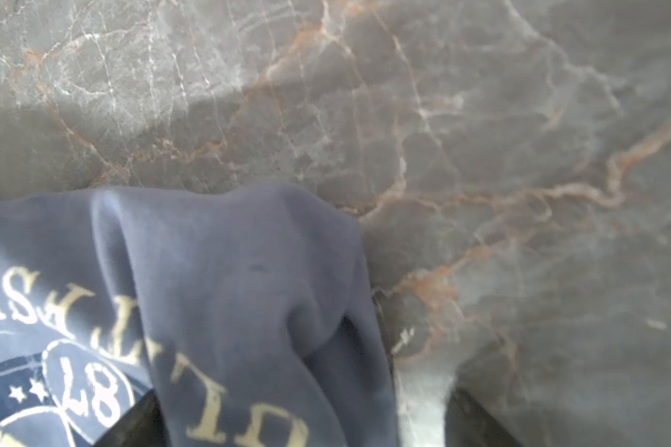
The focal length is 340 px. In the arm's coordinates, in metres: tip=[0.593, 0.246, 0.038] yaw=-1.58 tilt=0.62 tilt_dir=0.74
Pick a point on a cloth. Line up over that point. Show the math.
Cloth: at (46, 305)
Going straight down, the gripper lands at: (309, 402)
Gap right in the picture ~ -0.084 m
Gap up in the picture ~ 0.020 m
Picture right, in the arm's axes = (cos(yaw), sin(yaw)) = (cos(-1.58), sin(-1.58)) = (-0.009, -1.000)
Picture up, in the arm's axes = (-sin(yaw), cos(yaw)) = (1.000, -0.009)
Move = gap right * picture right + gap up * picture up = -0.084 * (-0.009, -1.000) + 0.020 * (1.000, -0.009) = (0.021, 0.084) m
Goal = tip + move = (0.593, 0.246) + (0.021, 0.084) = (0.614, 0.330) m
Length of the move = sqrt(0.021**2 + 0.084**2) = 0.087 m
Lined up to begin with (within 0.02 m)? 0.087 >= 0.02, so no
